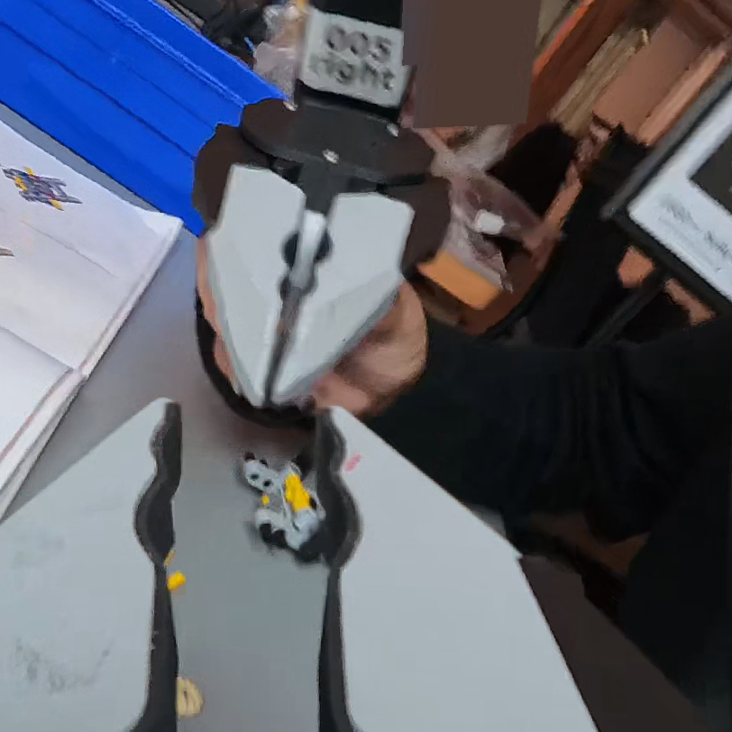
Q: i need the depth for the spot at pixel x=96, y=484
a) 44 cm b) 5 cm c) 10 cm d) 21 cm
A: c
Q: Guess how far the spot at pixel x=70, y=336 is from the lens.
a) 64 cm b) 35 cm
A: b
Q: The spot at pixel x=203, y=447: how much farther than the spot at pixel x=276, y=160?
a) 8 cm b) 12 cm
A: a
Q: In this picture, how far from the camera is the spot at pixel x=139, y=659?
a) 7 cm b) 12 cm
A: a
